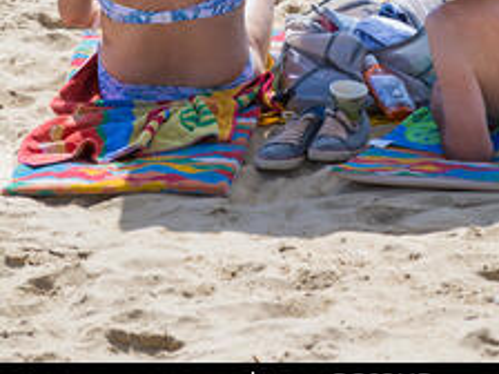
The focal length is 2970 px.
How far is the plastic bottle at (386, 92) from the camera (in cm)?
817.2
